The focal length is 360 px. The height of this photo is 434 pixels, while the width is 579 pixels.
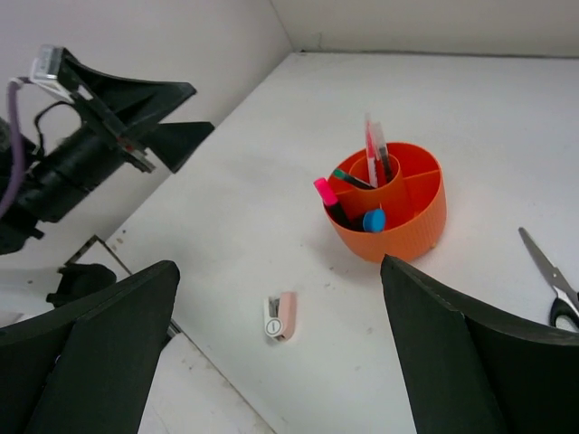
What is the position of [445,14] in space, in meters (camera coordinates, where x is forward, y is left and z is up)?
(0.658, -0.287, 0.383)

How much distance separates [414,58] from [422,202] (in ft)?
1.47

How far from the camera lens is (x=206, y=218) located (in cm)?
70.3

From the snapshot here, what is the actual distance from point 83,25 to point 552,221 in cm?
85.3

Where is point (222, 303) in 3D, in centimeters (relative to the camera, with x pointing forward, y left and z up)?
(55.8, 10.8, -13.1)

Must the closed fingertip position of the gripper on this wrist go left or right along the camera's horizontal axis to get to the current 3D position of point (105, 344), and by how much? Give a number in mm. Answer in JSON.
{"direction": "left", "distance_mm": 43}

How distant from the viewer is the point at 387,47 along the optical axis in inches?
31.60

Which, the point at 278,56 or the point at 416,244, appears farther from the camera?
the point at 278,56

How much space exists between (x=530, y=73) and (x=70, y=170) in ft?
2.24

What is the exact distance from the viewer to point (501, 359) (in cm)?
6.5

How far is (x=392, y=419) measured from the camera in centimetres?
36.9

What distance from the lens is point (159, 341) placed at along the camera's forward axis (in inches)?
5.12

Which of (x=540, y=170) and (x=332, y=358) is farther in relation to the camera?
(x=540, y=170)

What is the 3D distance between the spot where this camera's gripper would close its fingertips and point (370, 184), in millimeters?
306

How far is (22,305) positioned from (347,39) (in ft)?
2.75

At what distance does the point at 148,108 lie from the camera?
0.34 metres

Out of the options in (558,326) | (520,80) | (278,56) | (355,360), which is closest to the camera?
(558,326)

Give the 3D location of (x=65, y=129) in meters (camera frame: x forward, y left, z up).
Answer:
(0.719, 0.458, 0.182)

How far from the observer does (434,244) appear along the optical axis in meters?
0.47

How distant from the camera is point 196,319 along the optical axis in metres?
0.56

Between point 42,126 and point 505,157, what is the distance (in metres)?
0.82

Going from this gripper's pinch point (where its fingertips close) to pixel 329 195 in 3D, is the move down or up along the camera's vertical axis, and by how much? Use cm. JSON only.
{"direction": "up", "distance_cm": 4.8}

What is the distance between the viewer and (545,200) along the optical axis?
17.34 inches

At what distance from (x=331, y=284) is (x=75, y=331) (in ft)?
1.43

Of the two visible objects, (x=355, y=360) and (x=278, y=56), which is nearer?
(x=355, y=360)

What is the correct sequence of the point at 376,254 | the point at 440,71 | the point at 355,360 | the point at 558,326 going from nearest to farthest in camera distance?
the point at 558,326 → the point at 355,360 → the point at 376,254 → the point at 440,71

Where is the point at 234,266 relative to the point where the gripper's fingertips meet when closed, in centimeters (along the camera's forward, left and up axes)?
(44.5, 8.8, -5.8)
